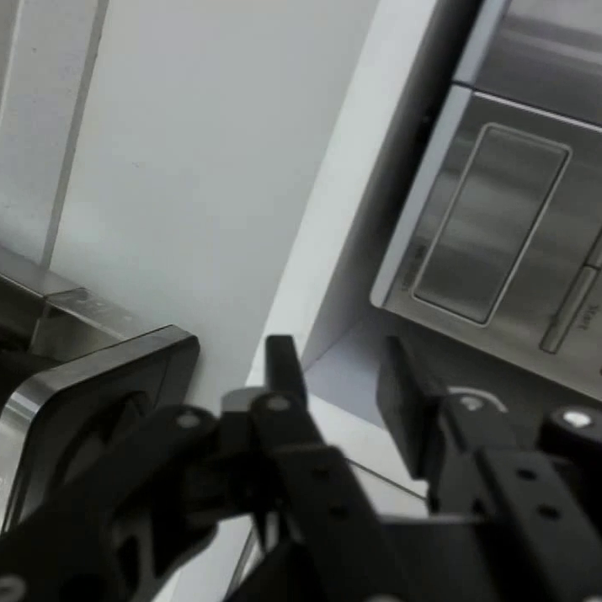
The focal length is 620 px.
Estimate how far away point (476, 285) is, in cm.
23.4
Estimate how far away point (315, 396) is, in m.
0.258
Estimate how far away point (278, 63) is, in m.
0.597
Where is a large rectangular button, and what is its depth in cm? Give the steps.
Position in the image: (517, 162)
Edge pixels: (451, 311), (529, 135)
Size in pixels = √((529 - 451)² + (311 - 135)²) = 193 px
True size ≈ 6.9 cm
Depth = focal length · true size / size in pixels = 620 · 6.9 / 193 = 22.2 cm
